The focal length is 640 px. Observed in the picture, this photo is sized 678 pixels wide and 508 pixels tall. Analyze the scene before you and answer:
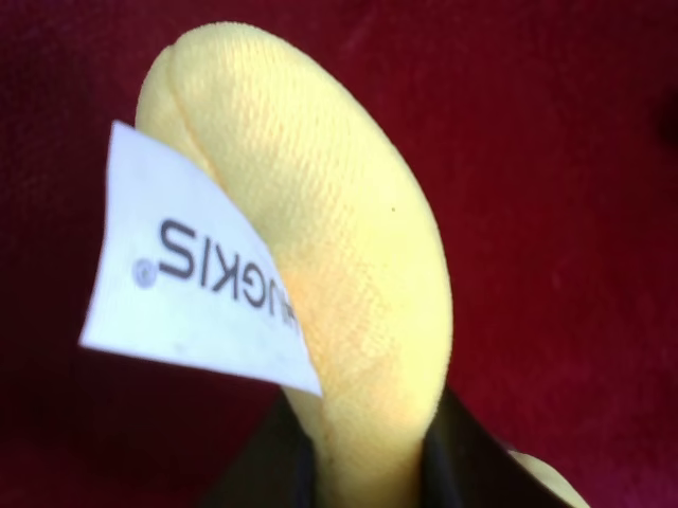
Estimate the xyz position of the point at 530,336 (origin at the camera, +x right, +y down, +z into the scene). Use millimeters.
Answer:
(64, 27, 220)

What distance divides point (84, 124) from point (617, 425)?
0.205 m

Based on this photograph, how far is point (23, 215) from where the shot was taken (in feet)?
0.557

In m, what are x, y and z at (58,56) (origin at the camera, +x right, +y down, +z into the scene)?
(-0.071, -0.050, 0.164)

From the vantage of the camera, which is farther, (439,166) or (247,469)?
(439,166)

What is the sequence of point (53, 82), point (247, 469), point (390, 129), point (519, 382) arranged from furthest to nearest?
point (519, 382) → point (390, 129) → point (53, 82) → point (247, 469)

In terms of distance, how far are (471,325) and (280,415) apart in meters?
0.129

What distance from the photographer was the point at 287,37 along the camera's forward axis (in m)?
0.178

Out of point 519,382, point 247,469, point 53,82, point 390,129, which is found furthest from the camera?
point 519,382

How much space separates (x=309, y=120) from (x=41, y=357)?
13.1 cm

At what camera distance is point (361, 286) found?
3.27 inches

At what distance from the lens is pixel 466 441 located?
8.8 centimetres

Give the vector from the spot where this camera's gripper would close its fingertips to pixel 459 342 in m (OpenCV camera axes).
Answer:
(0.035, 0.001, 0.093)

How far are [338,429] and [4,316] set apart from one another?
0.415 feet

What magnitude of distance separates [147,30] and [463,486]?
13.9 cm

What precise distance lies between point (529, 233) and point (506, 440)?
0.135 m

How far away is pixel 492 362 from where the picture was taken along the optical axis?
0.218 meters

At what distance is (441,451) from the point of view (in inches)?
3.50

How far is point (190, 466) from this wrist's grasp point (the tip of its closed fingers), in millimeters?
97

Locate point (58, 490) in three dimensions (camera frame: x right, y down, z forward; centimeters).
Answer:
(-8.1, 6.8, 18.7)

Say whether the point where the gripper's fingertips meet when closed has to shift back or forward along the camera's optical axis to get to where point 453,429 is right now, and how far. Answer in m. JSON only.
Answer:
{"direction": "back", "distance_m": 0.028}

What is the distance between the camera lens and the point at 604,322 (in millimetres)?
227

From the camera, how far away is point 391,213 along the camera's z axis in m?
0.085

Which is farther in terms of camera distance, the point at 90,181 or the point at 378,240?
the point at 90,181

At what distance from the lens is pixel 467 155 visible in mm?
200

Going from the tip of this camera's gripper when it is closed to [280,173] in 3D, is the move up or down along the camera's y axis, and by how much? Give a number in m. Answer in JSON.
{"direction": "up", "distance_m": 0.038}

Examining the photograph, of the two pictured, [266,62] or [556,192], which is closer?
[266,62]
